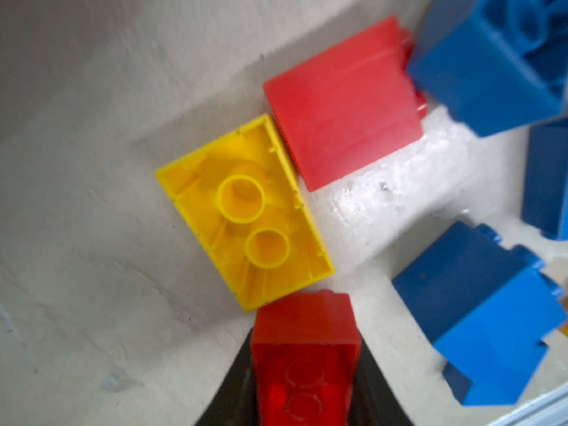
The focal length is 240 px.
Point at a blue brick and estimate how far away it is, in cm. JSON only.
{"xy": [477, 293], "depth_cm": 8.0}
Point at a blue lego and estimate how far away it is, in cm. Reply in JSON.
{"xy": [491, 58], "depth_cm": 5.2}
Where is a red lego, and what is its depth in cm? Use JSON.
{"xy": [349, 107], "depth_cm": 6.8}
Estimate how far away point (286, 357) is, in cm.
7.4
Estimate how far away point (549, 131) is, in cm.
8.6
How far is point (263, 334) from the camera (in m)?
0.07
